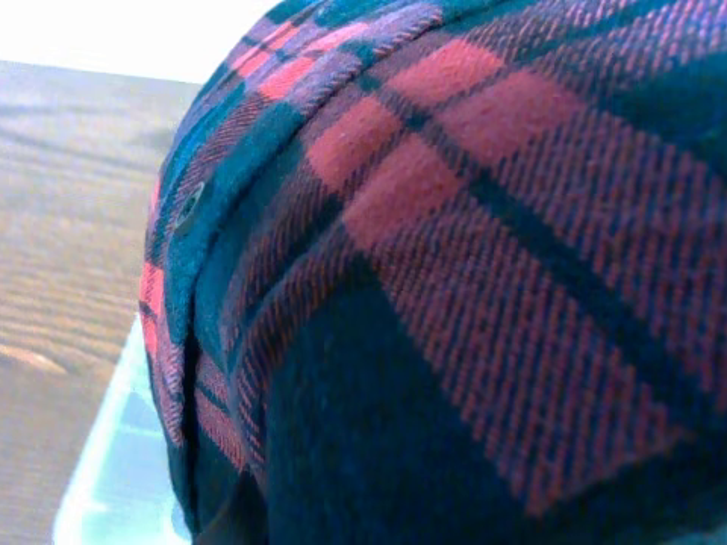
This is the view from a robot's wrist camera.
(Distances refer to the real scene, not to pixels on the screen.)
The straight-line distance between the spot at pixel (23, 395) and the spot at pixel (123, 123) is twenty-nine centimetres.
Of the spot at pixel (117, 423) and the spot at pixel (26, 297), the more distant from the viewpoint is the spot at pixel (26, 297).
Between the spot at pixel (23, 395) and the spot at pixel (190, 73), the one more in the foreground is the spot at pixel (23, 395).
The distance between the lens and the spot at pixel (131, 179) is forty-seven centimetres.
